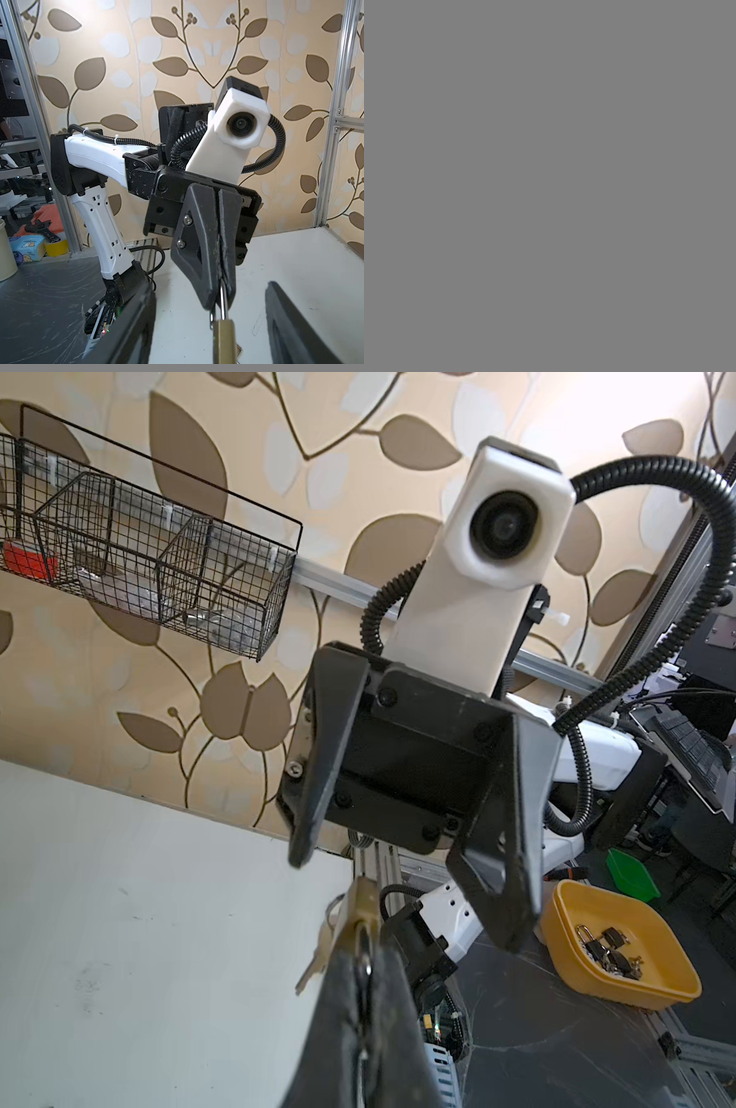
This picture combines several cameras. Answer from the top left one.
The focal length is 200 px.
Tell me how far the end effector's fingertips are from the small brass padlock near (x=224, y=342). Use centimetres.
roughly 2.0 centimeters

